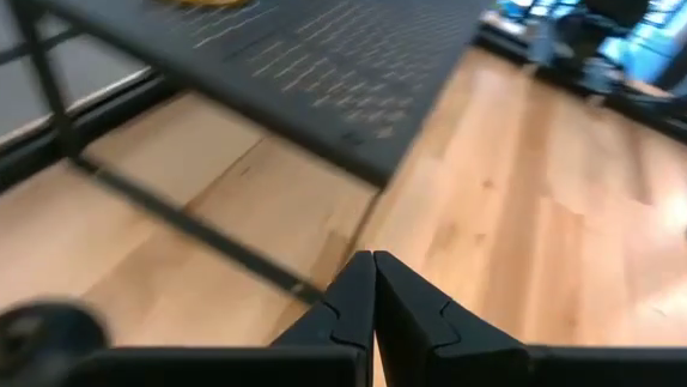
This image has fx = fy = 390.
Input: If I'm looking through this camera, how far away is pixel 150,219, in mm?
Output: 277 millimeters.
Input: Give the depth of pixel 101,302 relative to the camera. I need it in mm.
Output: 230 millimeters.
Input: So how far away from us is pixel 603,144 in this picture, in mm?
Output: 543 millimeters.
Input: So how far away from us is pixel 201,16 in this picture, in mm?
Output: 211 millimeters.
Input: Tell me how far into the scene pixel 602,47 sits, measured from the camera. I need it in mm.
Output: 592 millimeters.
